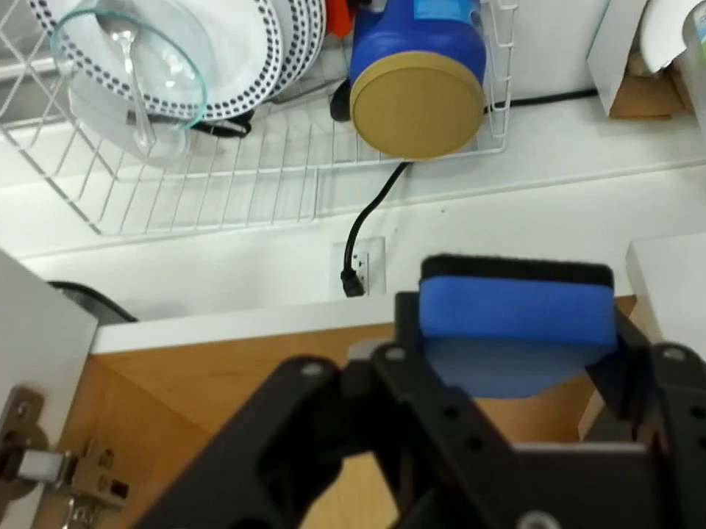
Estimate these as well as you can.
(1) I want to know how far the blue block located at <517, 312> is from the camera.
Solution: 5.2 in
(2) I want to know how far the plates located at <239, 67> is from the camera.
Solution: 25.1 in
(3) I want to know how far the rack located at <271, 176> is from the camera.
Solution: 32.8 in
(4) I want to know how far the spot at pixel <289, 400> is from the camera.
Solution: 4.2 in
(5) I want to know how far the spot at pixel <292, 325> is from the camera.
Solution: 13.0 in
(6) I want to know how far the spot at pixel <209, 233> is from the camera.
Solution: 32.1 in
